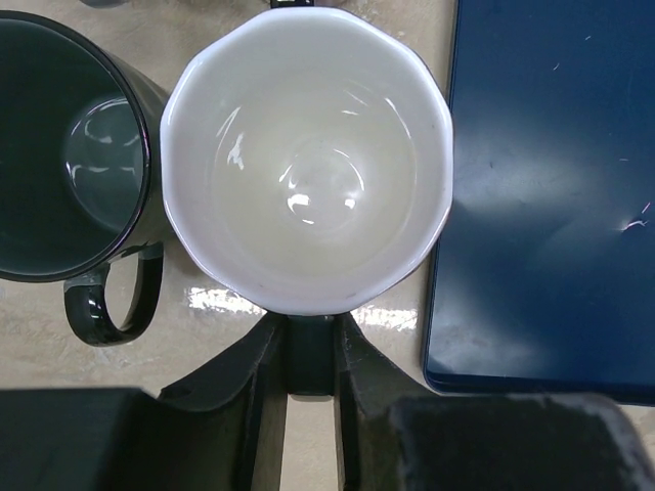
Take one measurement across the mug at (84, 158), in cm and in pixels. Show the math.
Real span ≈ 10.9 cm
Opposite edges: (84, 38), (84, 341)
Span in pixels = 341 − 38 = 303 px
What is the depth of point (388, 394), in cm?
7.3
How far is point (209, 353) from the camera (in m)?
0.096
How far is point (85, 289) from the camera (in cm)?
15.0
